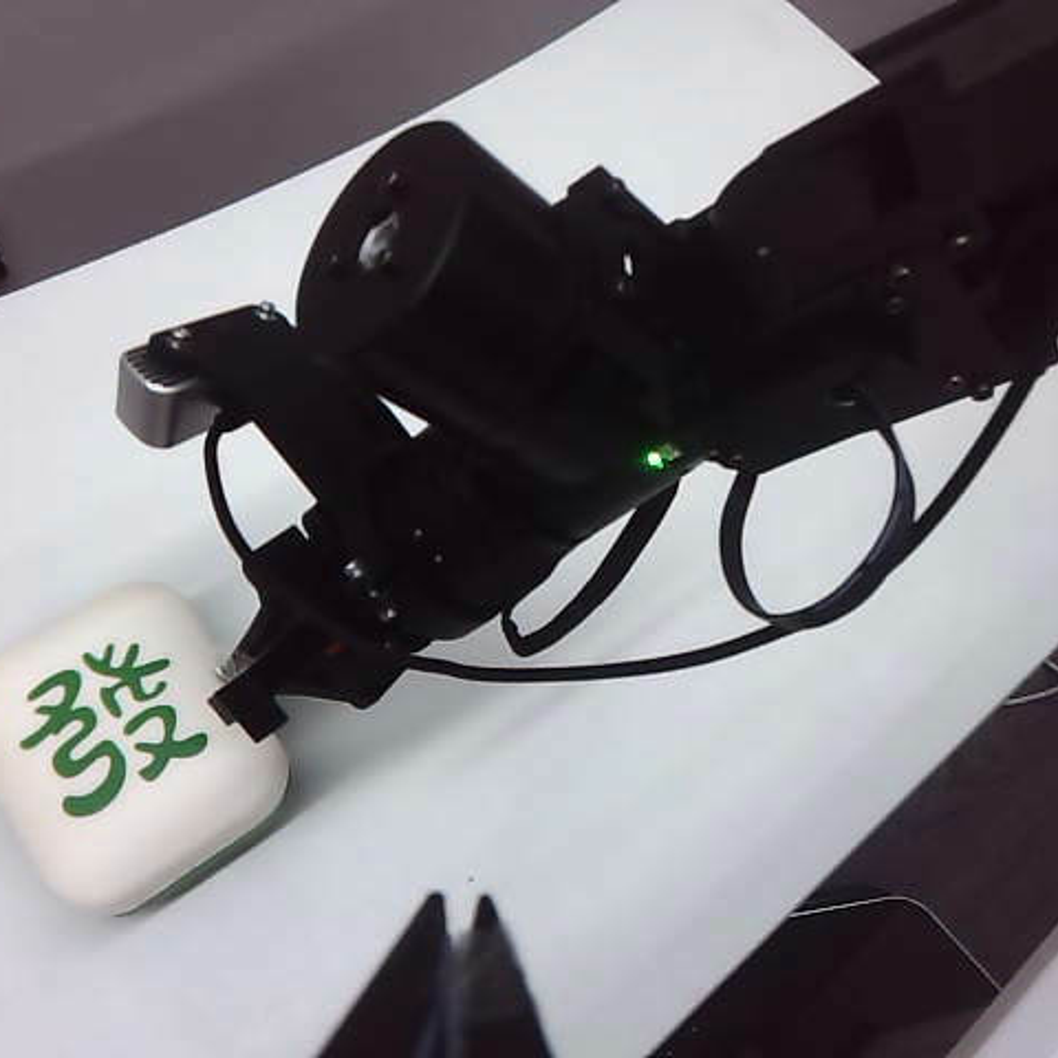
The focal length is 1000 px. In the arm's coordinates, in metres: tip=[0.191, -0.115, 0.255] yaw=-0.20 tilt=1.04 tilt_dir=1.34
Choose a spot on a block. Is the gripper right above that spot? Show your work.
Block: at (128, 741)
Going straight down, the gripper lands: below the image
Error right in the image ≈ -0.119 m
Error up in the image ≈ 0.093 m
Image right, in the arm's axes = (cos(yaw), sin(yaw)) = (cos(-0.20), sin(-0.20)) = (0.980, -0.199)
Image up, in the arm's axes = (-sin(yaw), cos(yaw)) = (0.199, 0.980)
Move = error right × image right + error up × image up = -0.119 × (0.980, -0.199) + 0.093 × (0.199, 0.980) = (-0.098, 0.115) m
New position = tip + move = (0.191, -0.115) + (-0.098, 0.115) = (0.093, 0.000) m
Length of the move = √((-0.098)² + 0.115²) = 0.151 m
Lined up (within 0.02 m)? 0.151 ≥ 0.02, so no
